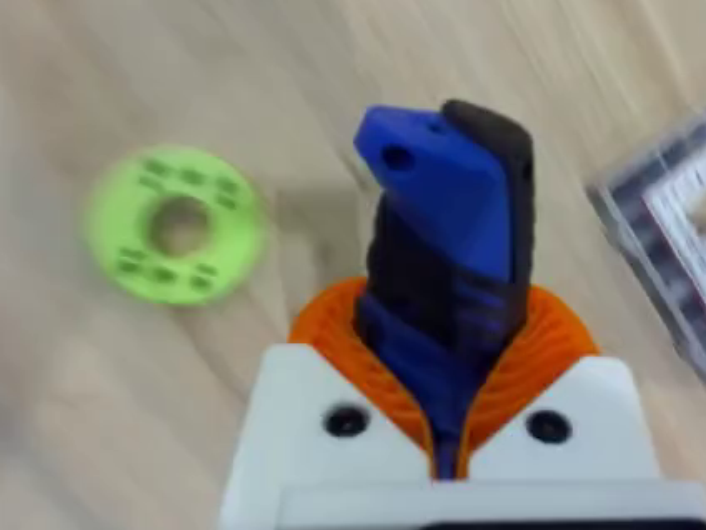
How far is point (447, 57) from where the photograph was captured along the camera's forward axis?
14.94 inches

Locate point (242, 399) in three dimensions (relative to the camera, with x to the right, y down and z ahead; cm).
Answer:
(-6.6, 8.2, 38.6)

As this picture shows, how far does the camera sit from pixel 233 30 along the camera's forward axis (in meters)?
0.363

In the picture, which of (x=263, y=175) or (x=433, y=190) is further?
(x=263, y=175)

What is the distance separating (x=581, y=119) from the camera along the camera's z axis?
1.294ft

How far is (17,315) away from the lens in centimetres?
36.4

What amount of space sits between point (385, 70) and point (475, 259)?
0.255 m

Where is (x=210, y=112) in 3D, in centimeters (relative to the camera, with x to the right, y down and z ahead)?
(-8.2, -8.9, 36.6)

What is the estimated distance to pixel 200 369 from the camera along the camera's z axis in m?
0.380

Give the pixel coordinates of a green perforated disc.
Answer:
(174, 222)

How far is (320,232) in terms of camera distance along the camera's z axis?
0.380 metres

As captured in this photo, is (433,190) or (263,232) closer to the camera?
(433,190)

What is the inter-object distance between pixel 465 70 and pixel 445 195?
26.3cm

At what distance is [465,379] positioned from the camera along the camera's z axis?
6.44 inches

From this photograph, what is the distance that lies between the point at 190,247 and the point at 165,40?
0.390 feet

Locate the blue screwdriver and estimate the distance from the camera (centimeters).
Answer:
[443, 230], 15.1 centimeters

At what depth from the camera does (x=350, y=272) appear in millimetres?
385

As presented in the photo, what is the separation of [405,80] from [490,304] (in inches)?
10.04
